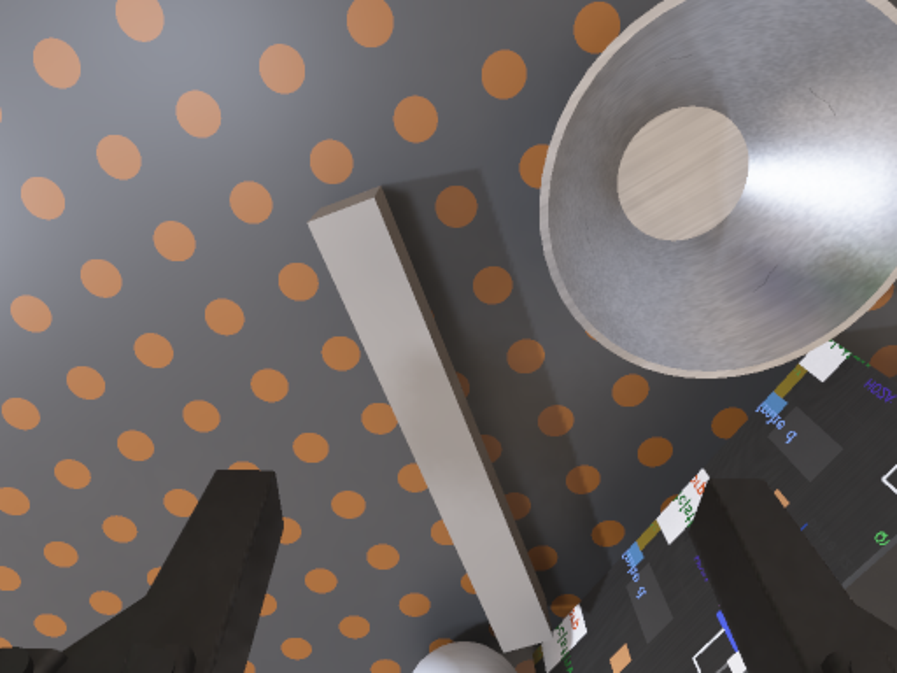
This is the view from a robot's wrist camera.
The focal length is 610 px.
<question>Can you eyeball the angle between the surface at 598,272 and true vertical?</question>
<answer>36 degrees.</answer>
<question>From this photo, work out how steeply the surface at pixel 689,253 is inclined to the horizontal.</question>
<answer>50 degrees.</answer>
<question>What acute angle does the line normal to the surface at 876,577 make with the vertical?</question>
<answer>0 degrees.</answer>
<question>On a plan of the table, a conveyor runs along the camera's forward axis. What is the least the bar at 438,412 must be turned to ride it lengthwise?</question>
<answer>18 degrees.</answer>
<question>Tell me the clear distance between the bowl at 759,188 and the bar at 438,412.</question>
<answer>3.5 cm.</answer>
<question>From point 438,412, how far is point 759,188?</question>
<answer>9.8 cm.</answer>
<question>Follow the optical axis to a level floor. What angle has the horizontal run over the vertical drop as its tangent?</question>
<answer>23 degrees.</answer>
